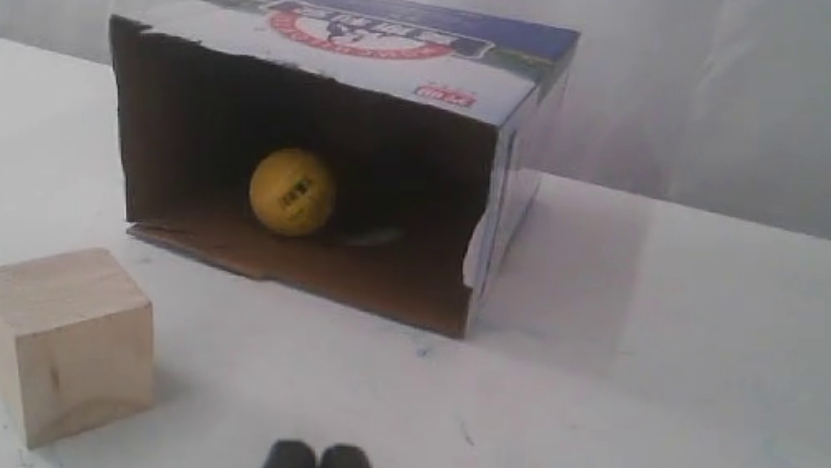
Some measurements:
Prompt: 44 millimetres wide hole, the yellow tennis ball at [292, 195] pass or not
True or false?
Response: False.

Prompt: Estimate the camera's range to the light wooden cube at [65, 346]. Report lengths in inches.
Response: The depth is 13.9 inches.

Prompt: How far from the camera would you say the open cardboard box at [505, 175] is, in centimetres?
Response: It's 44.4 centimetres away.

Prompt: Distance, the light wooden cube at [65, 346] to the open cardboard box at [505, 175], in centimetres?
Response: Around 24.5 centimetres, point to point.

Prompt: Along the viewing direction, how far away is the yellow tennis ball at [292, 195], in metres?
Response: Maybe 0.522 metres.

